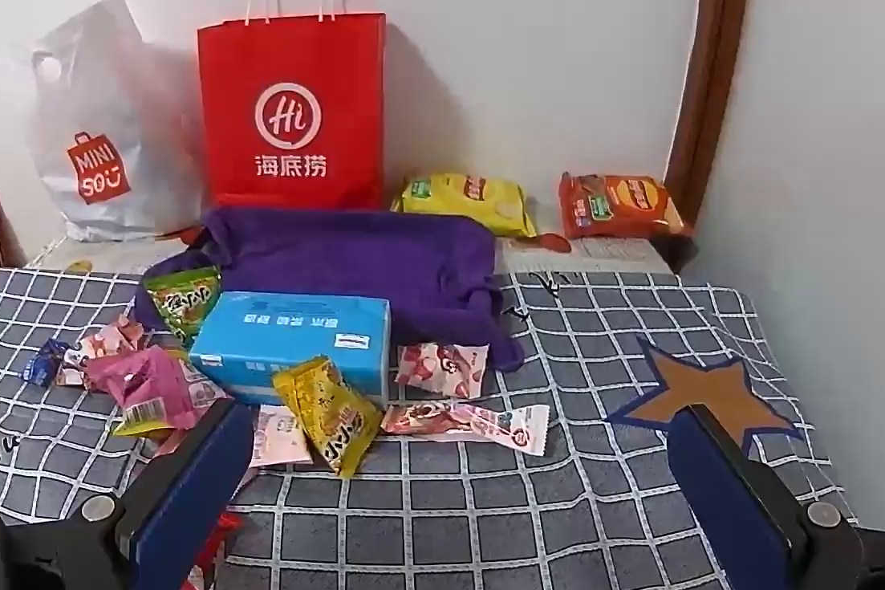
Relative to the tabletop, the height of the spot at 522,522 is 0.0 in.
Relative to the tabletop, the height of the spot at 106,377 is 1.8 in.
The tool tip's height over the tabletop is 8.0 in.
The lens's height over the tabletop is 11.9 in.
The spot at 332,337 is 2.2 in above the tabletop.
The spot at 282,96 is 7.0 in above the tabletop.
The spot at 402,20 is 10.3 in above the tabletop.
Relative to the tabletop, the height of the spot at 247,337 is 2.2 in.
